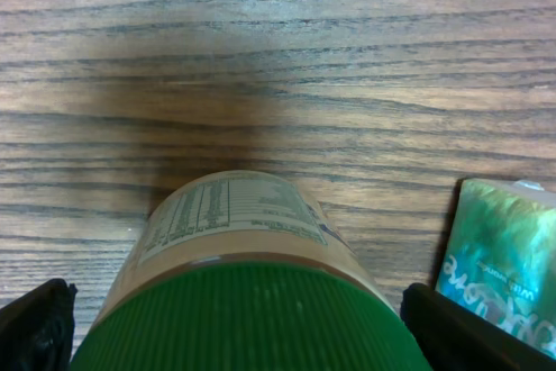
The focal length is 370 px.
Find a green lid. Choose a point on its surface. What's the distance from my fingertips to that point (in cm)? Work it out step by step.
Where the fingertips would meet: pixel (246, 301), depth ≈ 9.5 cm
Green lid: pixel (254, 315), depth ≈ 4.9 cm
Ahead = object depth − fingertip depth = 4.9 − 9.5 = -4.6 cm
Right of the fingertips ≈ 0.1 cm
Down from the fingertips ≈ -1.5 cm
Straight-line distance = √(ahead² + right² + down²) = √((-4.6)² + 0.1² + (-1.5)²) = 4.8 cm
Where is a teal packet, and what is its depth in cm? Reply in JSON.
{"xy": [526, 263], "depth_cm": 9.6}
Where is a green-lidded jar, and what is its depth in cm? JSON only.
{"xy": [244, 292], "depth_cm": 5.2}
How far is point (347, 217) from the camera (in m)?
0.125
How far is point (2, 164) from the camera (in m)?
0.114
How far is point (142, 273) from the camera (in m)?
0.062
